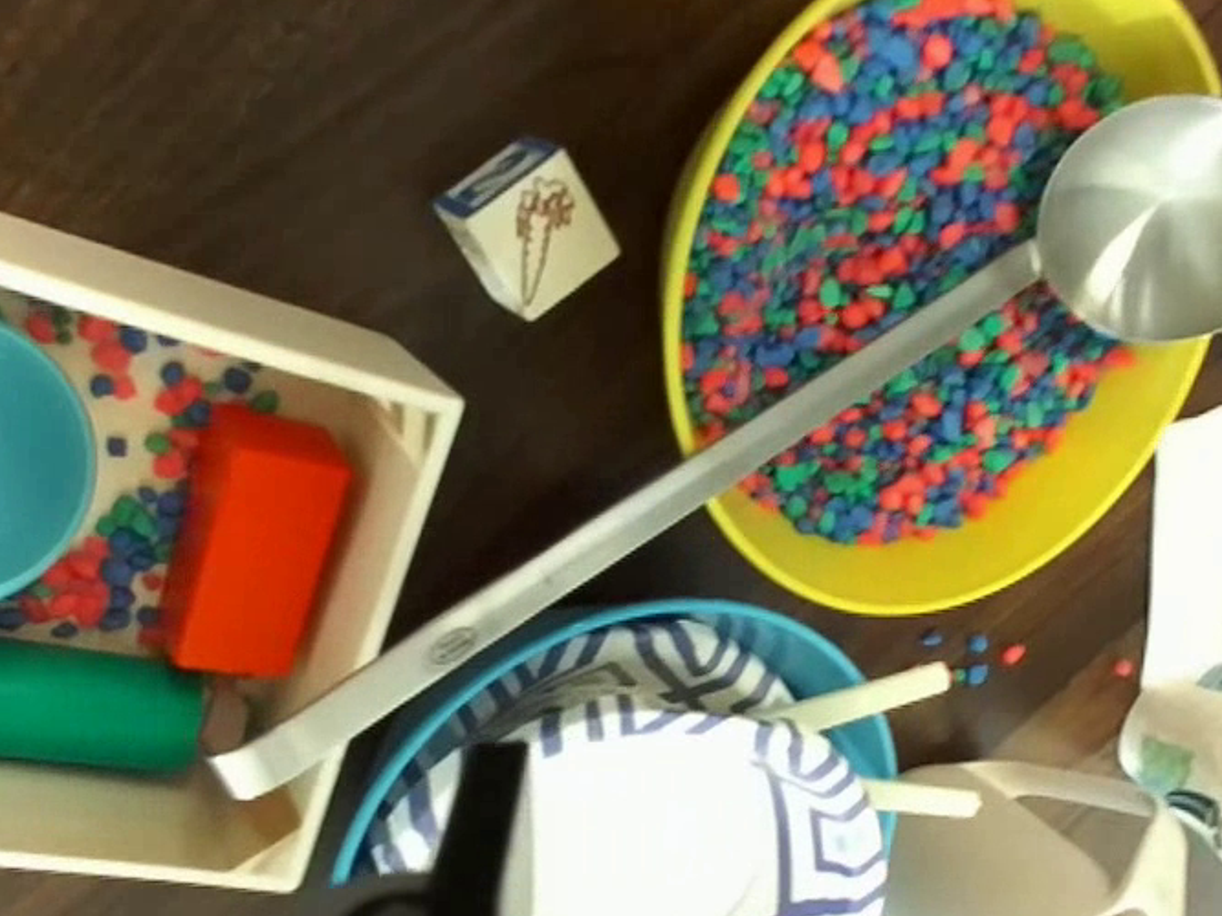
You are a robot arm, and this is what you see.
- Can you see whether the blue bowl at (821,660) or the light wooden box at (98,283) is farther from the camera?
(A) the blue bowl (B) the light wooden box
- (A)
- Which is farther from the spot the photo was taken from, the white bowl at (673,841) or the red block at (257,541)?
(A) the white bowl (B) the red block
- (A)
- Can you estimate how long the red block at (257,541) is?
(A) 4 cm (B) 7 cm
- (B)
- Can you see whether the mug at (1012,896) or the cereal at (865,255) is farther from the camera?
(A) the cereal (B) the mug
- (B)
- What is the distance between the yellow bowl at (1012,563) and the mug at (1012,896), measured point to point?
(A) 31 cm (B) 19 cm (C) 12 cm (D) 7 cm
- (C)
